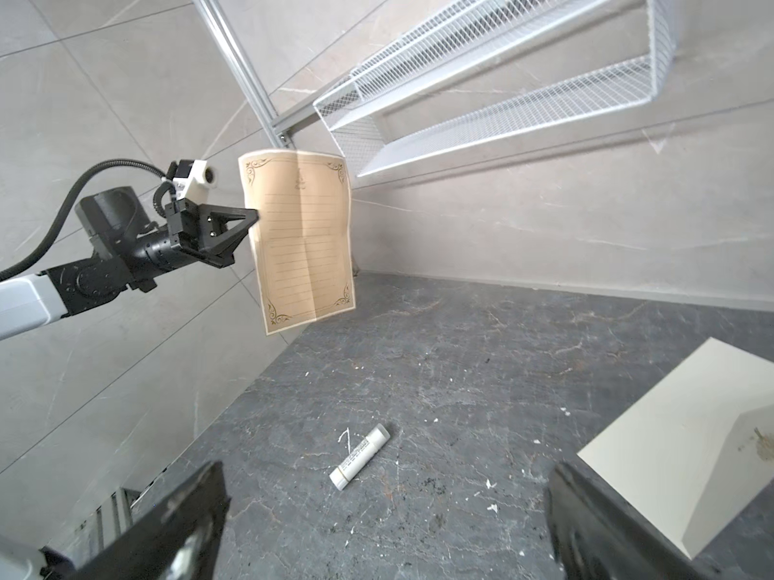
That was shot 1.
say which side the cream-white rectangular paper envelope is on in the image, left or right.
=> Right
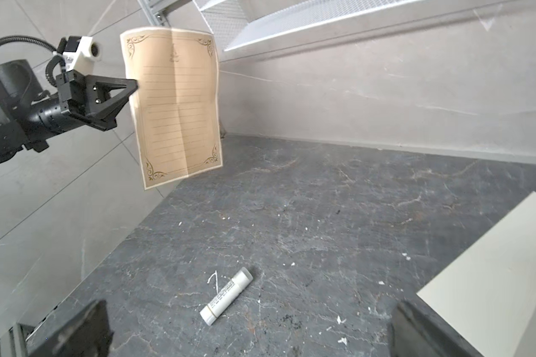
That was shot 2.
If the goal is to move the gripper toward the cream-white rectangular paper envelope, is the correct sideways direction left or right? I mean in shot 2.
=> Right
